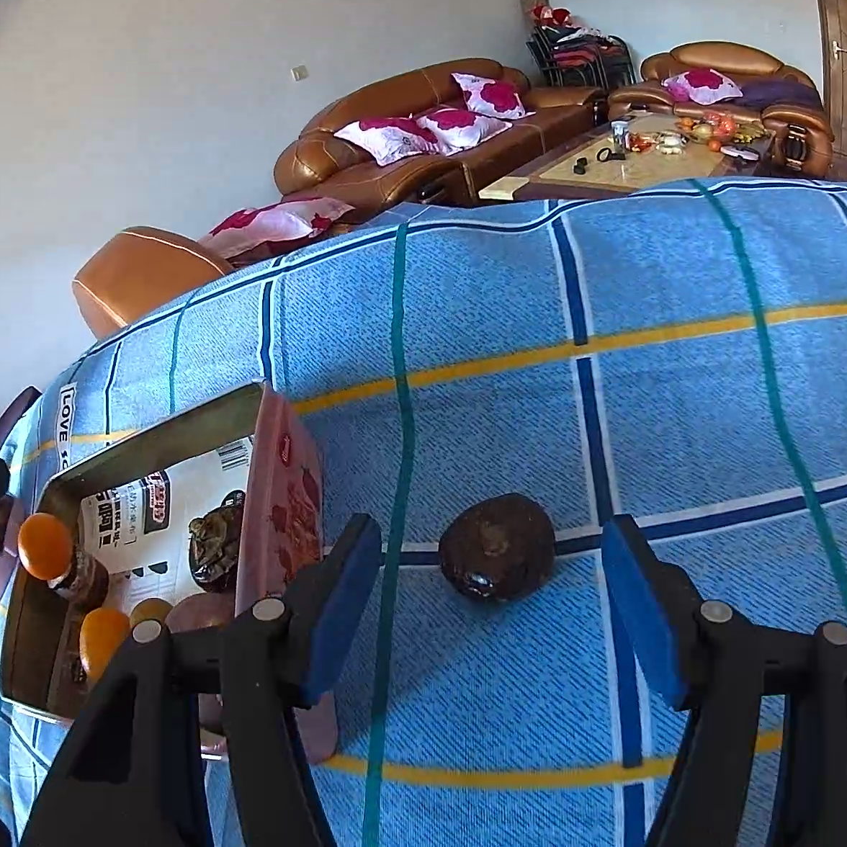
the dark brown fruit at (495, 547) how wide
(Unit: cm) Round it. Approximately 4 cm.
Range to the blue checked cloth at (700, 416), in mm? That's 162 mm.
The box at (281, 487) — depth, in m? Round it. Somewhere near 0.15 m.
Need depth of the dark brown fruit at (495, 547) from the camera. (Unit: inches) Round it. It's about 5 in away.
